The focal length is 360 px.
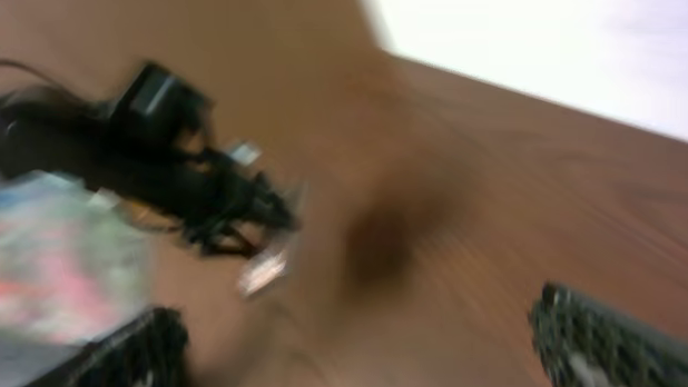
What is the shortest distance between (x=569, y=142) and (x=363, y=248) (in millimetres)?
336

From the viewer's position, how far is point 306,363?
0.47m

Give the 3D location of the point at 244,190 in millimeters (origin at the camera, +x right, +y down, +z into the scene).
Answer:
(-101, -3, 366)

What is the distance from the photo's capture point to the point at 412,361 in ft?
1.36

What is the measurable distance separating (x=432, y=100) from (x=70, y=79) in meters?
0.74

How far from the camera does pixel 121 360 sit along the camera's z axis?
0.239 ft

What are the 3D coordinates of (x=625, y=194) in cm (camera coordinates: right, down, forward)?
(33.8, 0.1, 43.1)

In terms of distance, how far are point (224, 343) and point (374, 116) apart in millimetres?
532

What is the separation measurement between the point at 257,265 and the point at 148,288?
0.46 metres

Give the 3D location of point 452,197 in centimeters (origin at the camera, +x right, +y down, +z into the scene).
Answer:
(16.4, 0.6, 54.8)

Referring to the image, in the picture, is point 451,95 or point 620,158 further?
point 451,95

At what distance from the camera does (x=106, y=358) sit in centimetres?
6.9

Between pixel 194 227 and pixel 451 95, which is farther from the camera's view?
pixel 451 95

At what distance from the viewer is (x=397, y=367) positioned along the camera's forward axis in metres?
0.42

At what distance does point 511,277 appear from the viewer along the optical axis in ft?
1.40

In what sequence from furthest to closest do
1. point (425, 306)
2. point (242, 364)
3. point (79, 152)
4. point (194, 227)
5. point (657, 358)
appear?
point (242, 364) > point (425, 306) > point (194, 227) > point (79, 152) > point (657, 358)

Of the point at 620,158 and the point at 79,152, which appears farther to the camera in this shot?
the point at 620,158

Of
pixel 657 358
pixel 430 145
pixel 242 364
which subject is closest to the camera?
pixel 657 358

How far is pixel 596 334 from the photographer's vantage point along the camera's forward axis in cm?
7.2

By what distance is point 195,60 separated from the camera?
2.661ft

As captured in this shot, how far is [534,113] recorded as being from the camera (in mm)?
583

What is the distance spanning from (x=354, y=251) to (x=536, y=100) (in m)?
0.39

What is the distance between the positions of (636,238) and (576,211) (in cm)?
6.7
